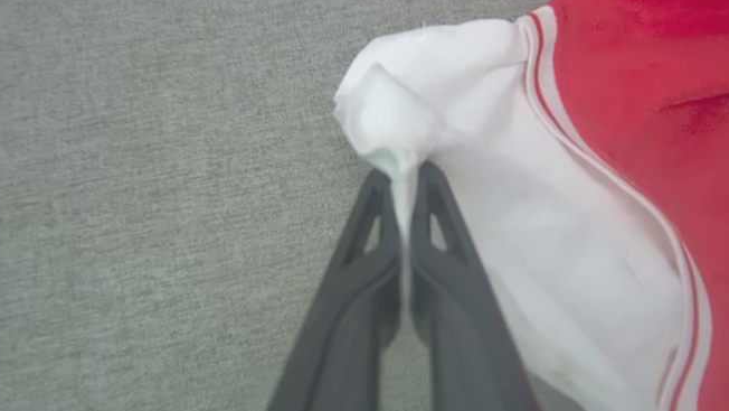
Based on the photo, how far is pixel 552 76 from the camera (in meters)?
0.181

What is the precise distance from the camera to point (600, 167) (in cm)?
17.3

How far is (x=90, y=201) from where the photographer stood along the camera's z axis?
18.3 cm

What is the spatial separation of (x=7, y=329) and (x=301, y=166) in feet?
0.317

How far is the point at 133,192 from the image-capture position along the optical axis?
0.184 meters

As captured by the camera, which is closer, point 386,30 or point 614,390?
point 614,390

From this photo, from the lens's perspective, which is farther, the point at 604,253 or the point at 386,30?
the point at 386,30

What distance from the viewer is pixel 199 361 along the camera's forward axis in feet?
0.565

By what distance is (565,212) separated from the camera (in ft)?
0.558

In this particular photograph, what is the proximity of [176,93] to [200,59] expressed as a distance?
15 millimetres

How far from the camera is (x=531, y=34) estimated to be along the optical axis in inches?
7.20

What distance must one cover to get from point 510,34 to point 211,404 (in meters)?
0.149

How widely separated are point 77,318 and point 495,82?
14.7 cm

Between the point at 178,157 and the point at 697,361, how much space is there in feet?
0.574

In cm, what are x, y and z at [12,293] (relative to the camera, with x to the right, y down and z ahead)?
(-10.3, 2.5, 17.6)

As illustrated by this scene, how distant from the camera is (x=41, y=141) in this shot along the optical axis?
0.619 feet

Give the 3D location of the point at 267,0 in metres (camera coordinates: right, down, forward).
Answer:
(-0.036, -0.076, 0.202)

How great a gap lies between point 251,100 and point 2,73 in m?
0.085

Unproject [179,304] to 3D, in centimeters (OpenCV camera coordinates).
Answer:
(-5.5, 2.9, 17.6)

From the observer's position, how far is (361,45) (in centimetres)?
19.6

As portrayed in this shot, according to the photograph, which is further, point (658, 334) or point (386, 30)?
point (386, 30)
